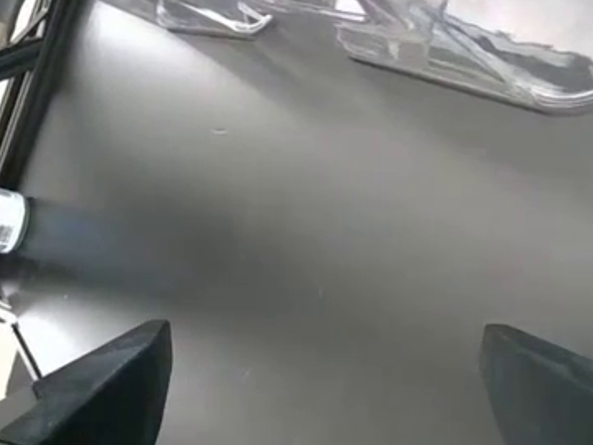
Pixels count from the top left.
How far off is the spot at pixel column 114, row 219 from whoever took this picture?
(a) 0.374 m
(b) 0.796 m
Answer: (a)
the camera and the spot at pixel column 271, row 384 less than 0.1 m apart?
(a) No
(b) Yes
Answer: (a)
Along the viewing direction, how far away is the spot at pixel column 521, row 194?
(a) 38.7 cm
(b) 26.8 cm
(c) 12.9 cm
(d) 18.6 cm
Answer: (d)
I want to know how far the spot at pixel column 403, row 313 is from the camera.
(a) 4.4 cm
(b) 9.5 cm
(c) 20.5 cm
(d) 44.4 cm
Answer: (c)
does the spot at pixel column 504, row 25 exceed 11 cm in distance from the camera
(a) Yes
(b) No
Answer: (a)
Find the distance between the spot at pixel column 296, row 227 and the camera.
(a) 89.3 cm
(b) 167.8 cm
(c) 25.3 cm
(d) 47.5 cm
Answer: (c)
